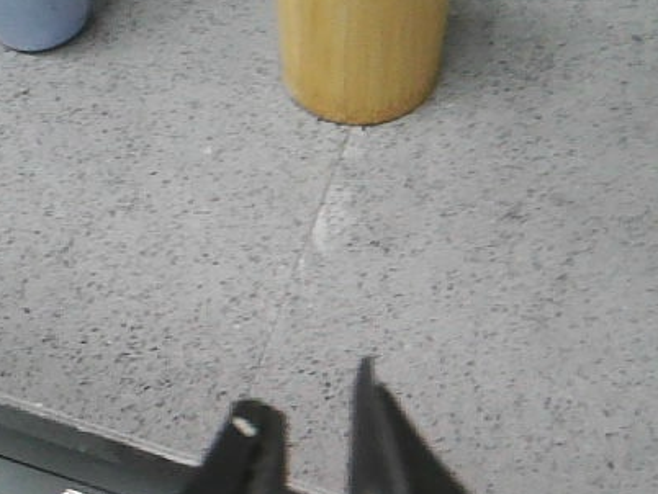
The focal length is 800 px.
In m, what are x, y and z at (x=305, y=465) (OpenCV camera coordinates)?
(-0.009, 0.081, 0.302)

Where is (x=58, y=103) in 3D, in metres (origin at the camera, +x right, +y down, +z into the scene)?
(-0.137, -0.072, 0.403)

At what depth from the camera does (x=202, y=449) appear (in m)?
0.30

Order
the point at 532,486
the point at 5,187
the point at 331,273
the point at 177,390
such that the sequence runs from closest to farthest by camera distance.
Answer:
the point at 532,486, the point at 177,390, the point at 331,273, the point at 5,187

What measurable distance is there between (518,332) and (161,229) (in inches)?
6.33

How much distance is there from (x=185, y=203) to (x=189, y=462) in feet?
0.40

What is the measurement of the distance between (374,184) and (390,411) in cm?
27.3

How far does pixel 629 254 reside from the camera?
0.35m

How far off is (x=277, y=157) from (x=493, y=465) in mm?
170

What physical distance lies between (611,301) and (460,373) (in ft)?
0.24

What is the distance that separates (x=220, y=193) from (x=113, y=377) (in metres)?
0.10

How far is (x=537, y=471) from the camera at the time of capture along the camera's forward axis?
0.30 meters

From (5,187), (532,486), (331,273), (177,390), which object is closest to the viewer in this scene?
(532,486)

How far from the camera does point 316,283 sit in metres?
0.34

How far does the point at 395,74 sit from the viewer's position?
1.209 ft

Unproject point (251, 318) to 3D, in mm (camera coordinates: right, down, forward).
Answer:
(-33, 30, 336)

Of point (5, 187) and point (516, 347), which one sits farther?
point (5, 187)

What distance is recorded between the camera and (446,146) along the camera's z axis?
0.39 meters

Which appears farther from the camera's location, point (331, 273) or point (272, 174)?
point (272, 174)

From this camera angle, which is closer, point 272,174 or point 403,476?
point 403,476

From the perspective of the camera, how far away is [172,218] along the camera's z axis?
364 mm

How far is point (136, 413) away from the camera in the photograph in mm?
313

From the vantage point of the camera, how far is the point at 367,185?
1.225ft
